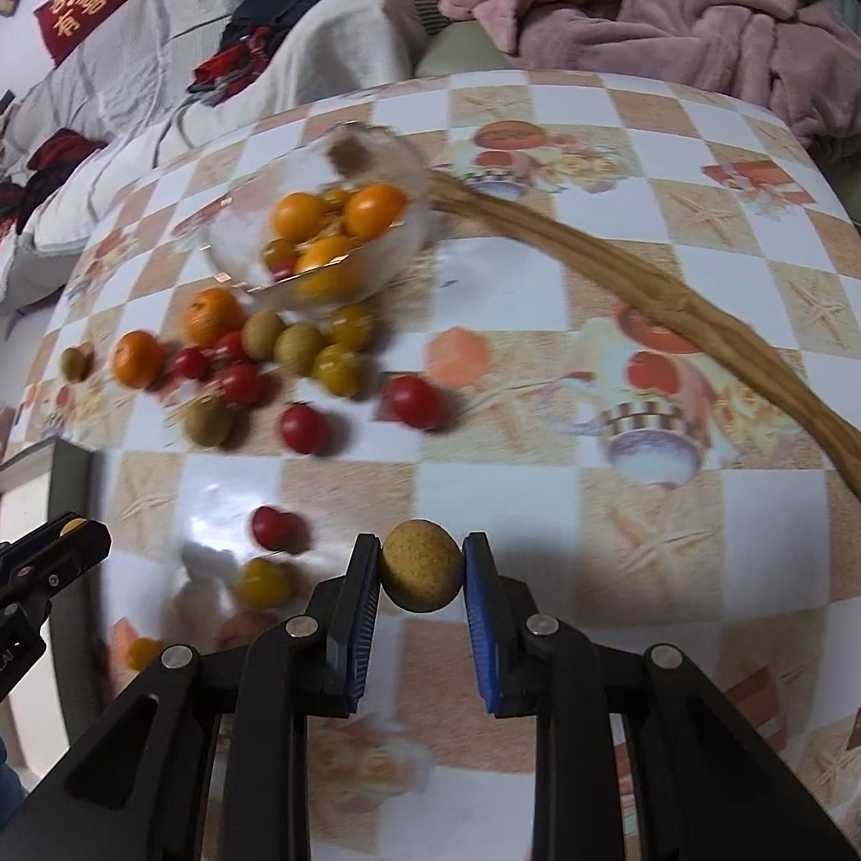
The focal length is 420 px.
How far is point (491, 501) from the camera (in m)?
0.164
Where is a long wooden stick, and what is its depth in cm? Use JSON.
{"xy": [668, 302], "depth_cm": 16.2}
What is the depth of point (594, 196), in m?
0.201
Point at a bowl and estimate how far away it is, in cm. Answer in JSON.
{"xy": [352, 155], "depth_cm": 21.6}
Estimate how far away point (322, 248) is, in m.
0.183
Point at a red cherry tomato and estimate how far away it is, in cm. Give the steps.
Location: (412, 397)
Edges: (392, 378), (439, 425)
Size in pixels = sqrt((439 - 392)^2 + (425 - 378)^2) = 66 px
True size ≈ 2.7 cm
Distance = focal length * true size / size in pixels = 420 * 2.7 / 66 = 17.2 cm
